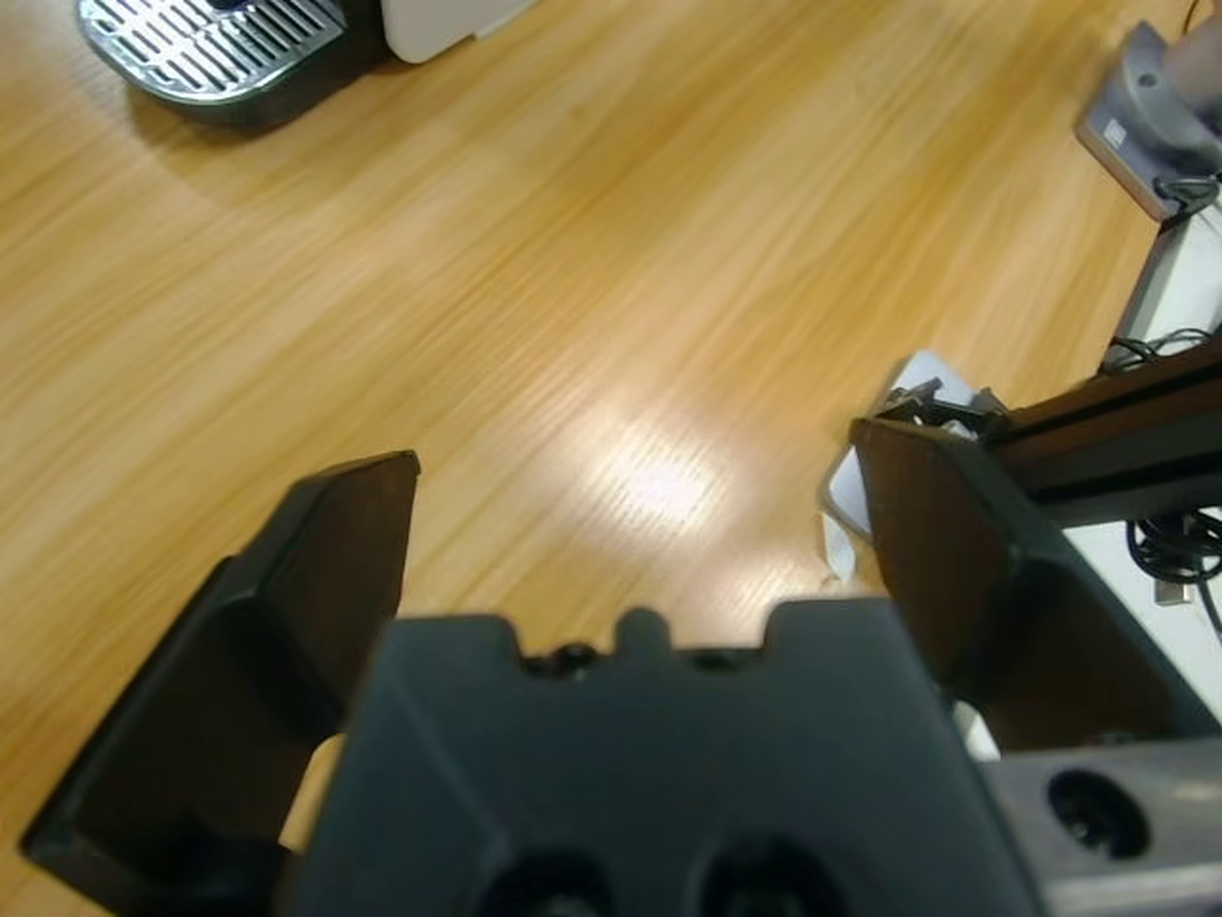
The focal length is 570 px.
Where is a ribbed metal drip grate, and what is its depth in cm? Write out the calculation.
Position in the image: (212, 39)
Edges: (100, 50), (312, 50)
Apparent span = 312 - 100 = 212 px
Physical span ≈ 7.6 cm
Depth = focal length * physical span / apparent span = 570 * 7.6 / 212 = 20.4 cm
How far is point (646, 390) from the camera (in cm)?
26.2
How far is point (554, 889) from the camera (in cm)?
4.3
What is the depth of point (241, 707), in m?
0.073
